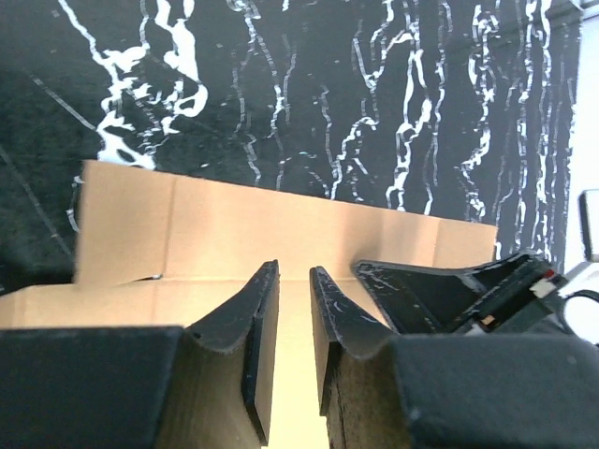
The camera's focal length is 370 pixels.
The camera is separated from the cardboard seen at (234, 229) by 0.226 meters.
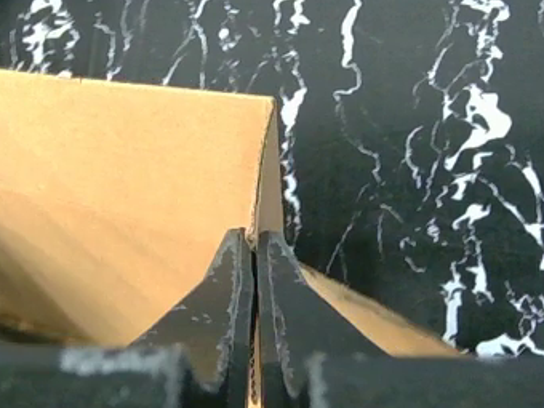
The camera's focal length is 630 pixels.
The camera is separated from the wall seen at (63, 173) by 0.244 meters.
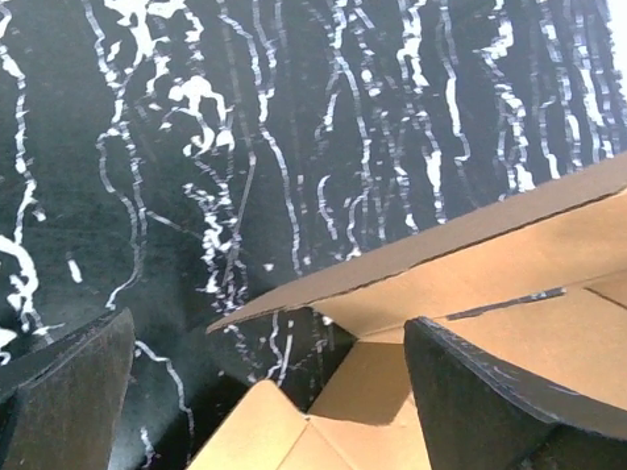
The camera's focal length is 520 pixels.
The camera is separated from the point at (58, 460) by 0.094 meters.
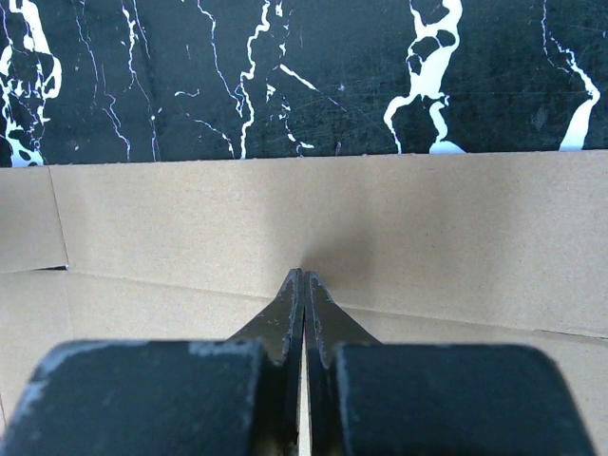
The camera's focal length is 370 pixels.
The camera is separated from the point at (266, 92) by 0.147 meters.
